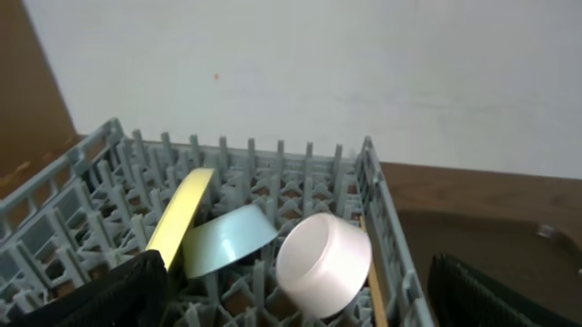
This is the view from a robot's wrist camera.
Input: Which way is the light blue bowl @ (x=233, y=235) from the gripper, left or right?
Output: Going by the photo, left.
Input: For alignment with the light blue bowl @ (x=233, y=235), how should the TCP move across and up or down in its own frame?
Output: You'd move 6.4cm to the left and 13.7cm down.
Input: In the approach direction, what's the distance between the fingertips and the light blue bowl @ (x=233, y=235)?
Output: 18.0cm from the fingertips.
